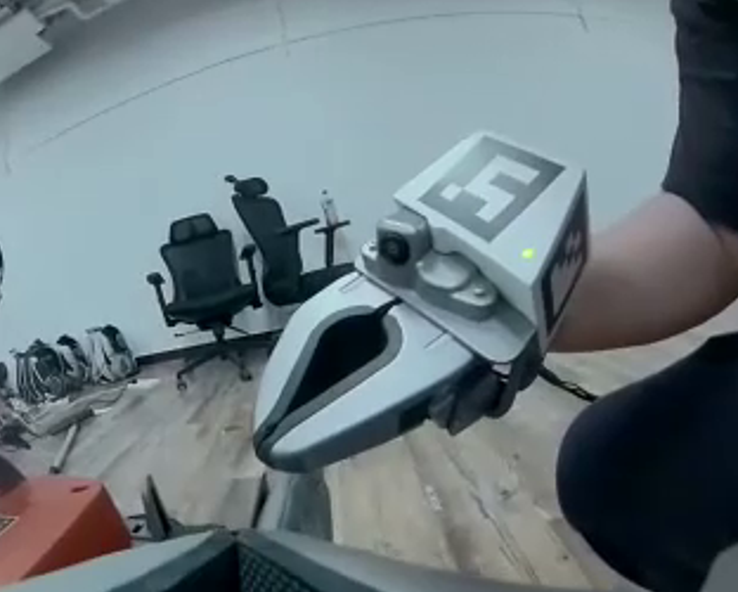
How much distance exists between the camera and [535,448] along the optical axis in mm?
880

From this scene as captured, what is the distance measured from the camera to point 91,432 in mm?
1170

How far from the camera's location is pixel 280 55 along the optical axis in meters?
2.37

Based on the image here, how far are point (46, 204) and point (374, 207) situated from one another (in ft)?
8.59

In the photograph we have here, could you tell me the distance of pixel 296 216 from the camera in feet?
8.09

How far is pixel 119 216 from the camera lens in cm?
224.3

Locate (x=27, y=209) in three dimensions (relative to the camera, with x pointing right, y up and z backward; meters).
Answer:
(-2.729, 0.897, -2.077)

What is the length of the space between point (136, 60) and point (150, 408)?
2661mm

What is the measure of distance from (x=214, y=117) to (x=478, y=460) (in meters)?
2.61

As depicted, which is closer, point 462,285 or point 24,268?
point 462,285

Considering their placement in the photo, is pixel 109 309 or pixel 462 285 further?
pixel 109 309

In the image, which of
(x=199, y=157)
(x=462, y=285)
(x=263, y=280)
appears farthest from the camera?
(x=199, y=157)

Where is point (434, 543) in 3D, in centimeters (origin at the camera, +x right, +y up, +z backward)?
(15.4, -45.2, -60.6)

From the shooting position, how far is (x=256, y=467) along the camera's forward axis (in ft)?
2.94

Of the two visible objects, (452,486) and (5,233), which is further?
(5,233)

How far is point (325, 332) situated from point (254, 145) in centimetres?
254.9

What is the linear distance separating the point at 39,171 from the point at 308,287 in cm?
251.2

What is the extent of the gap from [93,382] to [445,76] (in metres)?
3.40

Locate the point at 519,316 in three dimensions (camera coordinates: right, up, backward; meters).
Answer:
(0.071, -0.008, -0.177)

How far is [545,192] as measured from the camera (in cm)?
18.4

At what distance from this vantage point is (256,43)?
2340 millimetres

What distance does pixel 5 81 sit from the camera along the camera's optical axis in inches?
76.16

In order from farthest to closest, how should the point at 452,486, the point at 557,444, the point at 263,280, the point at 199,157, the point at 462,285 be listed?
the point at 199,157, the point at 263,280, the point at 557,444, the point at 452,486, the point at 462,285
